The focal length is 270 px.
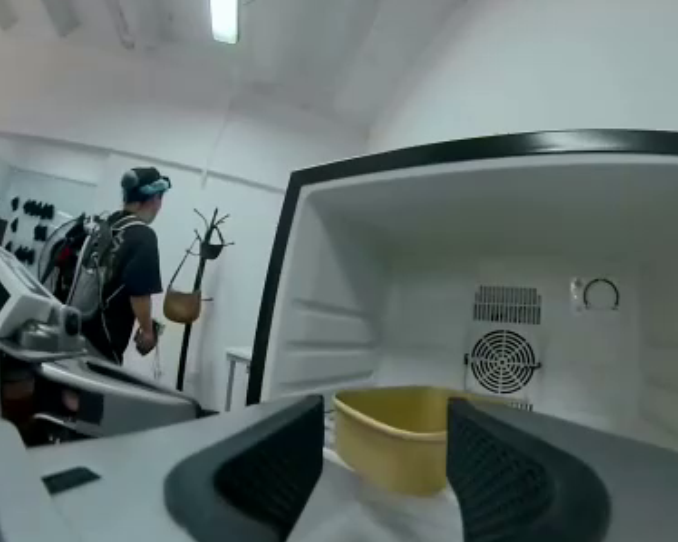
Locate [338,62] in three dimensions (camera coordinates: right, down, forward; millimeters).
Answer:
(-70, -1813, 2060)

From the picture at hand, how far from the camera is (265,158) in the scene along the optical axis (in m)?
2.515

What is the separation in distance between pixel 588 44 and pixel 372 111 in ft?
7.471

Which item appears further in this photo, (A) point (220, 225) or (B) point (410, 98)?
(A) point (220, 225)

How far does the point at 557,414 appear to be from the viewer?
24.0cm

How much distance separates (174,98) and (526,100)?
302.4 cm

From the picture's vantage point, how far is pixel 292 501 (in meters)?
0.075

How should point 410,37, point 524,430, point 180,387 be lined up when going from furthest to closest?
point 180,387 > point 410,37 > point 524,430

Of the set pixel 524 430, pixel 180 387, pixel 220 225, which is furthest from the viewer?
pixel 220 225

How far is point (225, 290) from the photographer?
2288 millimetres

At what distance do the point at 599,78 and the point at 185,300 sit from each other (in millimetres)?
2466

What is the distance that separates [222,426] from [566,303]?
1.199ft

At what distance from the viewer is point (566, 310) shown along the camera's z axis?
26.1cm

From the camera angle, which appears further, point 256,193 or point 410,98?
point 256,193

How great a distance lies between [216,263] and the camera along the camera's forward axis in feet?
7.544

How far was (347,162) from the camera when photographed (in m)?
0.242

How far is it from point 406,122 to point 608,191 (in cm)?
187.8

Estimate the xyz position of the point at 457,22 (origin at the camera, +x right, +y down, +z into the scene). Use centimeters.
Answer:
(65.6, -153.5, 121.4)

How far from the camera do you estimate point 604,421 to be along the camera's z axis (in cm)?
20.1

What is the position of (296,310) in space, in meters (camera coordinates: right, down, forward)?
(-0.041, 0.038, 0.261)

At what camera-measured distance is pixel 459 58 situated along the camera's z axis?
3.759ft

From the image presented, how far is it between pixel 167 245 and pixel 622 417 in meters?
2.727

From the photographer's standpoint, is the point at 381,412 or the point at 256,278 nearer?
the point at 381,412
